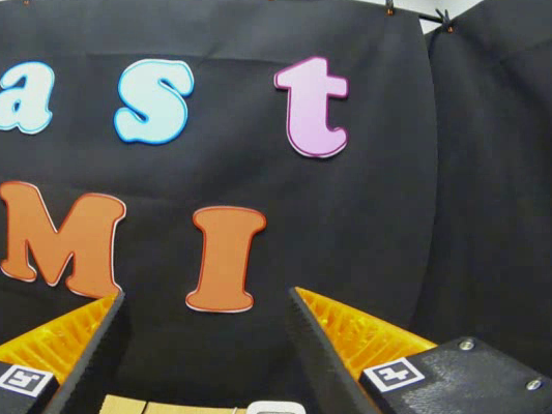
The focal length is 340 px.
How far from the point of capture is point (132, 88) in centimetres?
41.7

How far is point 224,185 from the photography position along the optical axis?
0.470 metres

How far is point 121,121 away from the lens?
0.422m

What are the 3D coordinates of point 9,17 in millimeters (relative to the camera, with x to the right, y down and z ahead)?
(-451, -362, 339)

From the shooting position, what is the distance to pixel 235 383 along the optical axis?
0.509 meters

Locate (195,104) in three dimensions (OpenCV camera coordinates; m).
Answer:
(-0.116, -0.170, 0.449)

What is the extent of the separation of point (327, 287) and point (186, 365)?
0.271 metres

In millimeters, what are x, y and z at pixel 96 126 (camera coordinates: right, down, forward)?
(-260, -128, 418)

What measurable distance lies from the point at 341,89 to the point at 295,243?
275 mm

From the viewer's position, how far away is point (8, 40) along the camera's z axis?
1.144ft

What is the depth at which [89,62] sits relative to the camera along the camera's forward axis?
0.397 meters

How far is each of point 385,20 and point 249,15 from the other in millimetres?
248

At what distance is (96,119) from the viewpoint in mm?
416

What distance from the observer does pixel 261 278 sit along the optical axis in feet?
1.612

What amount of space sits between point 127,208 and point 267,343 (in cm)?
33.1

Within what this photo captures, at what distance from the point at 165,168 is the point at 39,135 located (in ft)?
0.694

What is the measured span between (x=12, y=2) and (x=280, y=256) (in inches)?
27.15

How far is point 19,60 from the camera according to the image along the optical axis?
362mm
